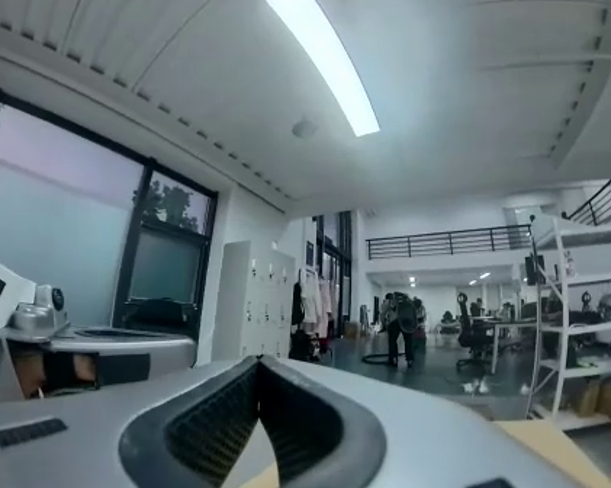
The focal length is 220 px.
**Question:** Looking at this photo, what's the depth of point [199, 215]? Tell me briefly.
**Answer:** 2.38 m, roughly.

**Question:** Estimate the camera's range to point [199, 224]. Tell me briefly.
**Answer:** Approximately 2.37 m.

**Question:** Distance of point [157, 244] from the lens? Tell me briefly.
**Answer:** About 1.87 m.

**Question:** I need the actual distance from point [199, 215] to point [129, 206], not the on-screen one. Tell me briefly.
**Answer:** I'd say 0.84 m.

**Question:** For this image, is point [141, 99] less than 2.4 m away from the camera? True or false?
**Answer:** true

